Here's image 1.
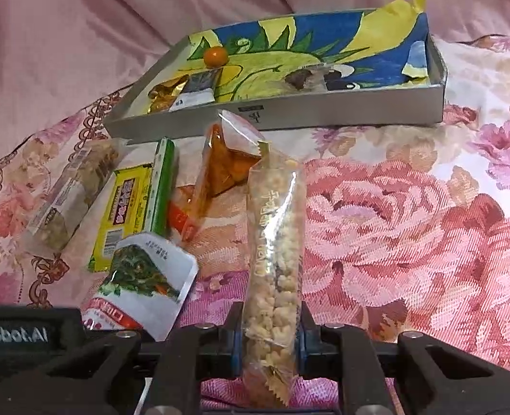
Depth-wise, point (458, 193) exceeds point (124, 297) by 0.03 meters.
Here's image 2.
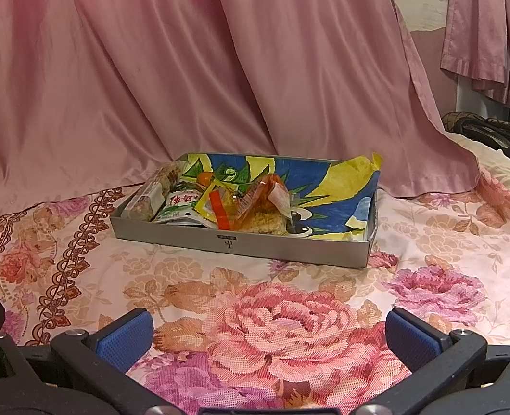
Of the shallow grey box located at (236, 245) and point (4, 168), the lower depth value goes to the shallow grey box located at (236, 245).
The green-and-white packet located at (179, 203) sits 0.49 meters from the camera.
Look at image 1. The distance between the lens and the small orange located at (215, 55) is 0.46 meters.
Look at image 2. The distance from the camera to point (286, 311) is 0.35 meters.
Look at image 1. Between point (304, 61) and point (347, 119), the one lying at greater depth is point (304, 61).
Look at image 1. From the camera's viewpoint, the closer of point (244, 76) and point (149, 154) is point (149, 154).
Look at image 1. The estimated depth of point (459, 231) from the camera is 0.21 meters.
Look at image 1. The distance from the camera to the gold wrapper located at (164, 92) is 0.42 meters.
